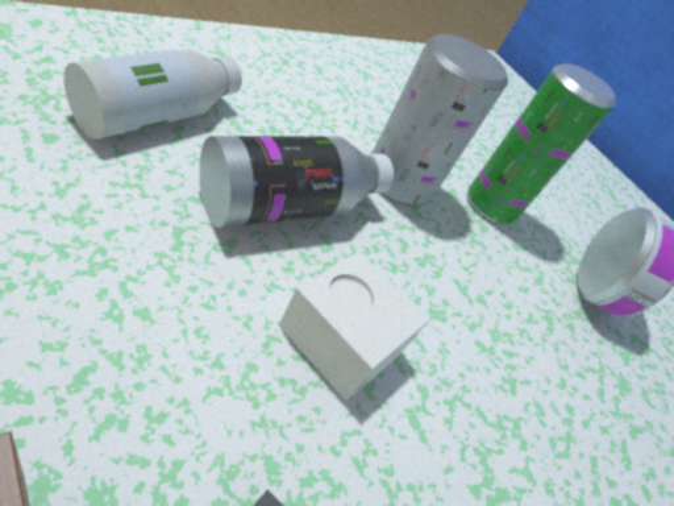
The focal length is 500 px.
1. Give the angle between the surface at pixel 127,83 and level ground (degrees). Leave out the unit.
36
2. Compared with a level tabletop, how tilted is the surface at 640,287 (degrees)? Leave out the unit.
78
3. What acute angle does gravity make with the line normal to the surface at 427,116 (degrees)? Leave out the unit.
90
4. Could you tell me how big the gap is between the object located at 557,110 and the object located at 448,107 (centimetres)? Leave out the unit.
3.5
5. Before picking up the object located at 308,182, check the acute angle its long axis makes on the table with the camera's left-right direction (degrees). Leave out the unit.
26
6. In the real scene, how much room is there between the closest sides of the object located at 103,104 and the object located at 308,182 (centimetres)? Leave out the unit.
5.0
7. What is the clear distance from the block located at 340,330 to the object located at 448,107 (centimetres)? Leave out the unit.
11.3
